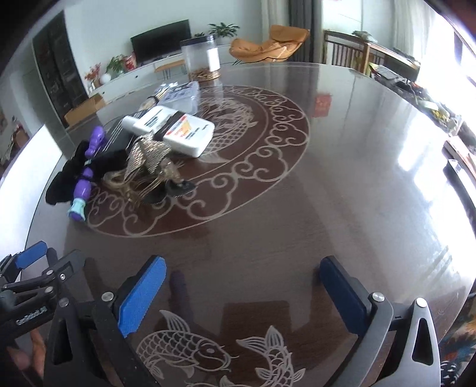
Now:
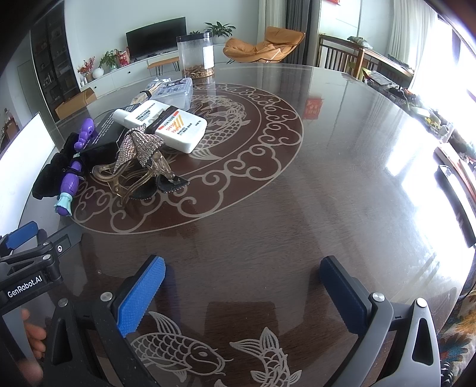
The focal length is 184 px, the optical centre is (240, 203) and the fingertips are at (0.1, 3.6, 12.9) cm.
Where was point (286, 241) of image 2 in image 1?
[294, 241]
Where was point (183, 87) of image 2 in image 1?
[190, 92]
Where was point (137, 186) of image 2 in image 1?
[147, 191]
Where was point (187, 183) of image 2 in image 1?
[195, 187]
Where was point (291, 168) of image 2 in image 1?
[298, 168]
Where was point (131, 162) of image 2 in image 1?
[141, 169]
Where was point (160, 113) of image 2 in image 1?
[167, 119]
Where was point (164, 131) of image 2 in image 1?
[172, 136]
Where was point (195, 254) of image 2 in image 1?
[204, 256]
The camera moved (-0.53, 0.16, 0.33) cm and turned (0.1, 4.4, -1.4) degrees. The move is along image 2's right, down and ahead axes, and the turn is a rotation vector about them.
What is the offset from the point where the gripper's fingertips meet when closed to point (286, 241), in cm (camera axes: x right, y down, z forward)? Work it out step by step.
Match in image 1: (294, 241)
Lens distortion: small
With the camera's turn undone = (294, 241) rotated by (-0.1, -4.4, 1.4) degrees = (278, 242)
Disparity in x = 278 - 286 = -8 px, too small to triangulate
Depth by eye ≈ 13.3 cm
Right of the camera ≈ 3.5 cm
Down from the camera ≈ 2.8 cm
From the fingertips = (right, down, depth) - fingertips = (3.5, 2.8, 13.3) - (0.1, 3.6, 12.9) = (3.4, -0.8, 0.4) cm
Between the fingers? maybe
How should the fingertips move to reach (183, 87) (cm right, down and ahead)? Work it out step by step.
Match in image 1: (190, 92)
Lens distortion: too large to triangulate
Depth by eye ≈ 23.9 cm
Right of the camera ≈ -9.0 cm
Down from the camera ≈ -18.3 cm
From the fingertips = (right, down, depth) - fingertips = (-9.0, -18.3, 23.9) - (0.1, 3.6, 12.9) = (-9.1, -21.9, 11.0) cm
Between the fingers? no
